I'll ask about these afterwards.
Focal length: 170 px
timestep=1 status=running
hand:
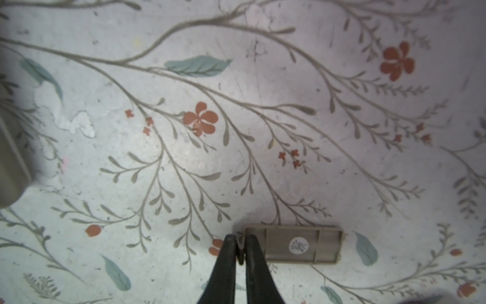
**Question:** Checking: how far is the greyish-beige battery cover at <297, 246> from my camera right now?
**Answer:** It's roughly 9.7 cm from the lens.

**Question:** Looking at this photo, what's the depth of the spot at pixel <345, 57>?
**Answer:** Its depth is about 7.2 cm.

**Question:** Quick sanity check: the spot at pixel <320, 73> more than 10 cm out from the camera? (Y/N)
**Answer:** N.

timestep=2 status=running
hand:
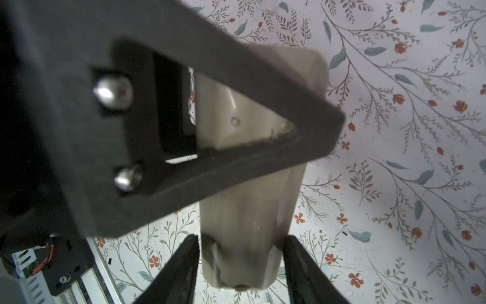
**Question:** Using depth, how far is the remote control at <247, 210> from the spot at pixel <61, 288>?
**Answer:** Approximately 35.6 cm.

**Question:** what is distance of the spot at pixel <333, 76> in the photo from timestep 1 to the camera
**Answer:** Around 7.4 cm.

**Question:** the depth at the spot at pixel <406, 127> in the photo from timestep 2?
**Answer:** I'd estimate 23.2 cm.

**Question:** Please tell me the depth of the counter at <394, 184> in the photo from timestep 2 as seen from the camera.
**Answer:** Approximately 22.3 cm.

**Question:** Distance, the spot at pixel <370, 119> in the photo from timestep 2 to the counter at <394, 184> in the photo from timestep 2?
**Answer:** roughly 8.7 cm

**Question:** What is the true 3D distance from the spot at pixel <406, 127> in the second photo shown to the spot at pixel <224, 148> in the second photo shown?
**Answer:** Best guess: 28.9 cm.

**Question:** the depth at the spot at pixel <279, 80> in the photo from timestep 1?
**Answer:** I'd estimate 7.5 cm.

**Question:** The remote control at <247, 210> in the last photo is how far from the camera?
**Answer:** It's 7.5 cm away.

